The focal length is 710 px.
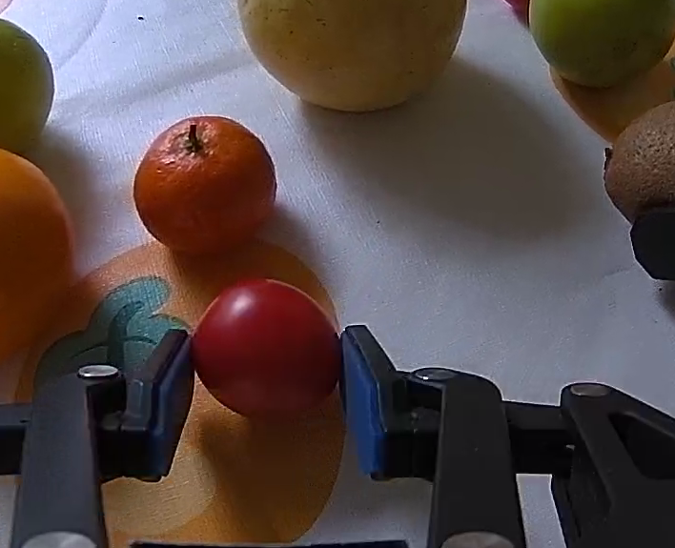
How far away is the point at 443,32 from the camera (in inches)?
7.88

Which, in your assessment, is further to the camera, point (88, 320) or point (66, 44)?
point (66, 44)

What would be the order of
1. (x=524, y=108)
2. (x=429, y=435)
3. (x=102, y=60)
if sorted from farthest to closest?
1. (x=102, y=60)
2. (x=524, y=108)
3. (x=429, y=435)

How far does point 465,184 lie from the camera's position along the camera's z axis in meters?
0.207

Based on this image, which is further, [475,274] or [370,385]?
[475,274]

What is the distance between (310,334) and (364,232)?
0.194ft

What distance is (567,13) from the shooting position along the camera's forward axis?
0.204m

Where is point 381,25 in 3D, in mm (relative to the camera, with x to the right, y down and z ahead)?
(13, -68, 188)

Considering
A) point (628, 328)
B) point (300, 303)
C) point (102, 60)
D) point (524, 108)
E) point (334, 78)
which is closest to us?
point (300, 303)

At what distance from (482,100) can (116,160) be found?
0.122 metres

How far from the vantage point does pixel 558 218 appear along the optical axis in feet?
0.649

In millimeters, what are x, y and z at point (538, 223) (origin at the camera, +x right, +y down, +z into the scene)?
(57, -13, 197)

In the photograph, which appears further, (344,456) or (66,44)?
(66,44)

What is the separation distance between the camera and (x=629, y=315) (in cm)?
17.8

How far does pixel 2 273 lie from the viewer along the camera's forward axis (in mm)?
156

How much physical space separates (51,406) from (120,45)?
0.649 feet

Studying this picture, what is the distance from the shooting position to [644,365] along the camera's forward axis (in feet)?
0.557

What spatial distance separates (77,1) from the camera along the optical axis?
276mm

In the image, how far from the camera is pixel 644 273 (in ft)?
0.607

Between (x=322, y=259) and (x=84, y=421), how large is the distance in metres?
0.111

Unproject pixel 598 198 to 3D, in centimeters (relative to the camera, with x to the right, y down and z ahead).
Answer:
(7.8, -2.1, 20.1)

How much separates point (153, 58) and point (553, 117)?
145 mm

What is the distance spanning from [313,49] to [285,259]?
60 millimetres
